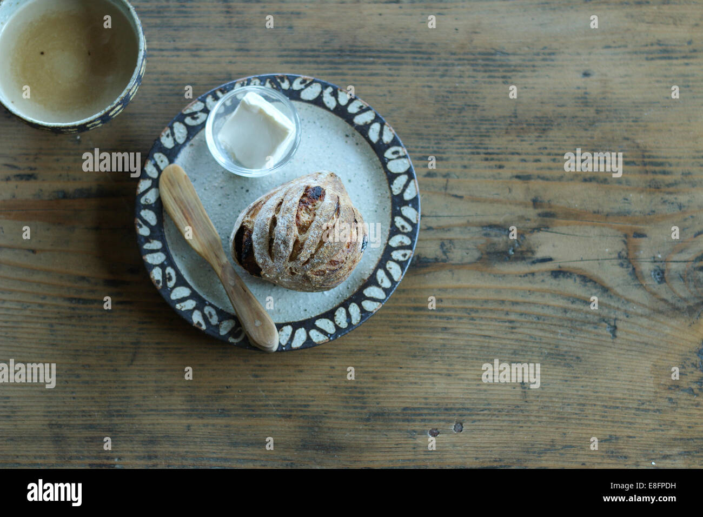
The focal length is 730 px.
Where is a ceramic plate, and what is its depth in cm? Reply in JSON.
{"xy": [230, 193], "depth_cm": 56.3}
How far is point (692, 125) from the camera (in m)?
0.602
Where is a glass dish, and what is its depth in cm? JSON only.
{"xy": [227, 112], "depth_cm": 55.5}
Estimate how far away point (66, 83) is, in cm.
52.9
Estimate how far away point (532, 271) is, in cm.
59.0
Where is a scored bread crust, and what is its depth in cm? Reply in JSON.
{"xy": [302, 233], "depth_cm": 50.1}
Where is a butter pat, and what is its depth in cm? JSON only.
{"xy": [256, 133], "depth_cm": 54.0}
